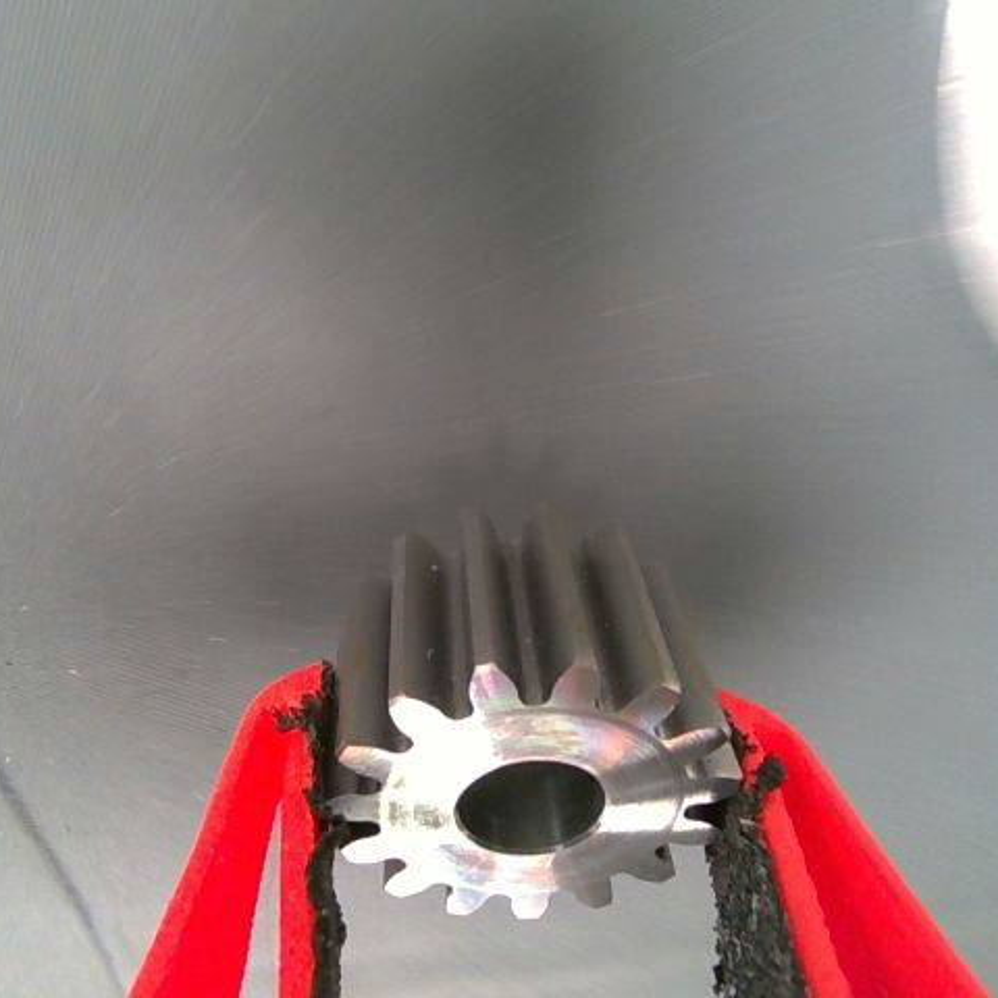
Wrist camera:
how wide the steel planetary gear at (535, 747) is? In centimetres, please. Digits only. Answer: 4
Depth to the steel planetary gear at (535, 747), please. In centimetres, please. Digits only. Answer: 8
